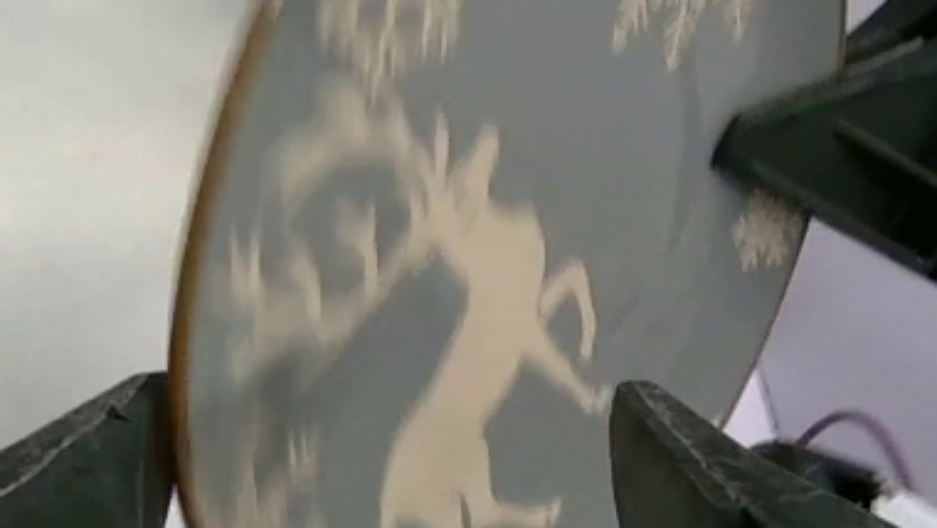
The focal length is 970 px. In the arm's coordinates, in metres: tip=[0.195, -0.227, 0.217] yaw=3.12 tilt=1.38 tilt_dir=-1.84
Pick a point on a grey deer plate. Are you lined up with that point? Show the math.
Grey deer plate: at (469, 225)
Going straight down, the gripper lands at: (330, 411)
Gap right in the image ≈ 0.018 m
Gap up in the image ≈ 0.035 m
Image right, in the arm's axes = (cos(yaw), sin(yaw)) = (cos(3.12), sin(3.12)) = (-1.000, 0.022)
Image up, in the arm's axes = (-sin(yaw), cos(yaw)) = (-0.022, -1.000)
Move = gap right × image right + gap up × image up = 0.018 × (-1.000, 0.022) + 0.035 × (-0.022, -1.000) = (-0.019, -0.035) m
Target = tip + move = (0.195, -0.227) + (-0.019, -0.035) = (0.176, -0.262) m
Distance to move = √((-0.019)² + (-0.035)²) = 0.040 m
Lined up (within 0.02 m)? 0.040 ≥ 0.02, so no
